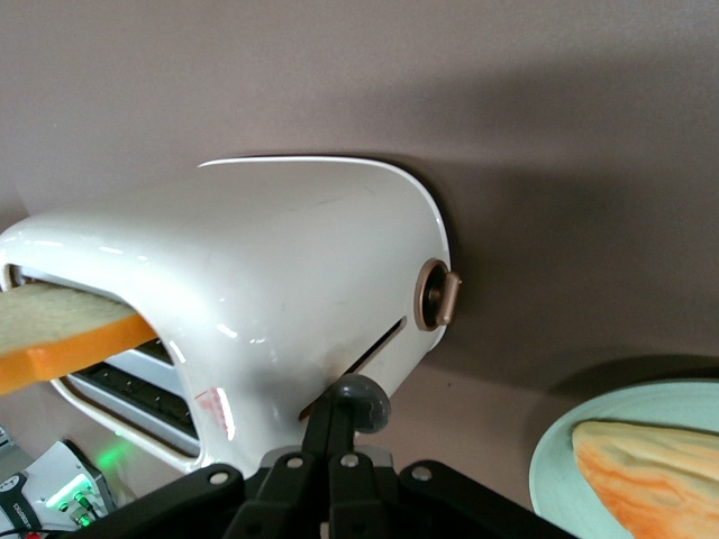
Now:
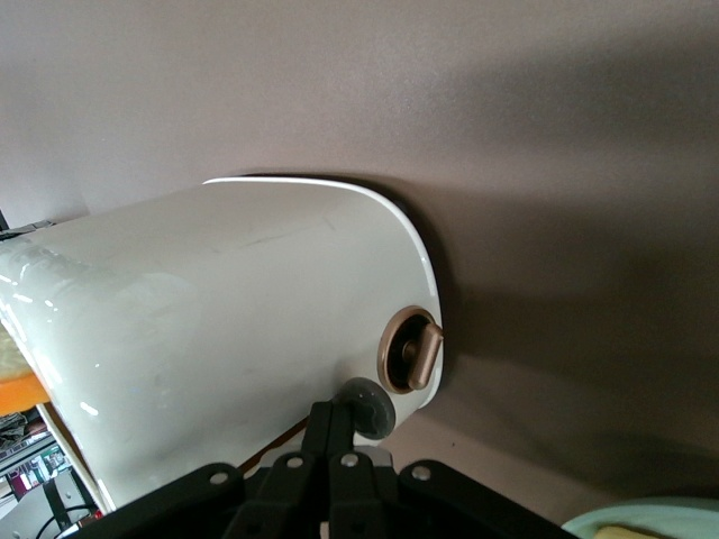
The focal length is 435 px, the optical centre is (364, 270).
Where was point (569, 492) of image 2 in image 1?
[549, 405]
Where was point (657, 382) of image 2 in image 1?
[619, 302]
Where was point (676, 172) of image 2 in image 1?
[635, 144]
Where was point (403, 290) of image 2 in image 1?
[427, 245]
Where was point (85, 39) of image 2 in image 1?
[40, 17]
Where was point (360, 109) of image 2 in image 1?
[373, 95]
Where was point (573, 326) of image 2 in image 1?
[556, 267]
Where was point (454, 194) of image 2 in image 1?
[459, 167]
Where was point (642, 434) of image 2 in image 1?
[607, 345]
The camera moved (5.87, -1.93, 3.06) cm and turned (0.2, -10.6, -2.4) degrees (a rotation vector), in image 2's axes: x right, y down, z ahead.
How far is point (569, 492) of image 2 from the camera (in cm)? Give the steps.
In image 1: (549, 405)
Lens distortion: small
Without the rotation = (549, 405) rotated by (-0.2, 10.6, 2.4) degrees = (647, 431)
Disparity in x = 647 - 569 = 78 px
Pixels from centre = 647 - 364 = 283 px
Depth = (focal length * move right - pixels from centre * move ahead) / disparity = (435 * 5.87 - 283 * 3.06) / 78 = (2553.45 - 865.98) / 78 = 1687.47 / 78 = 21.6 cm
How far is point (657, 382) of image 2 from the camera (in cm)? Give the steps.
In image 1: (619, 302)
Lens distortion: small
Without the rotation = (619, 302) rotated by (-0.2, 10.6, 2.4) degrees = (740, 322)
Disparity in x = 740 - 657 = 83 px
Pixels from centre = 740 - 364 = 376 px
Depth = (focal length * move right - pixels from centre * move ahead) / disparity = (435 * 5.87 - 376 * 3.06) / 83 = (2553.45 - 1150.56) / 83 = 1402.89 / 83 = 16.9 cm
